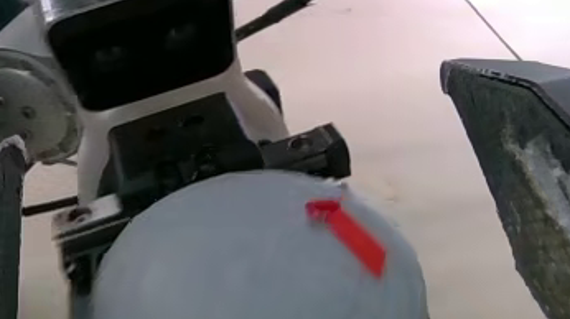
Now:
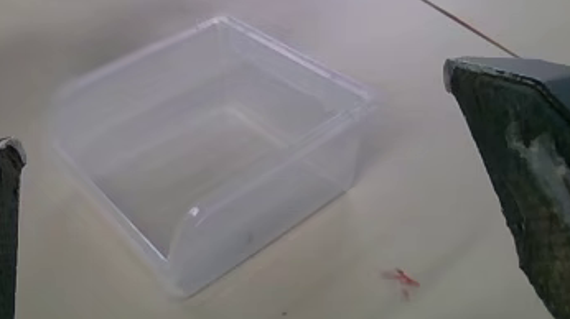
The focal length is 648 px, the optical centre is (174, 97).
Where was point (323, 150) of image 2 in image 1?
out of view
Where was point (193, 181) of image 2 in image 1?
out of view
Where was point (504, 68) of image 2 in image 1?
on the gripper
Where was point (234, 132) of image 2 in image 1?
out of view
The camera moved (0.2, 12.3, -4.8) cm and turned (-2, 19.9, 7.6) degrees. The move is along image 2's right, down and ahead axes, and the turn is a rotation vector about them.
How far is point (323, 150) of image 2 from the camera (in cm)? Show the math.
Same point in image 1: out of view, so can't triangulate
Estimated depth ≈ 27.5 cm
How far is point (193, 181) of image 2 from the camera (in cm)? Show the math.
Same point in image 1: out of view, so can't triangulate
Estimated depth ≈ 30.2 cm
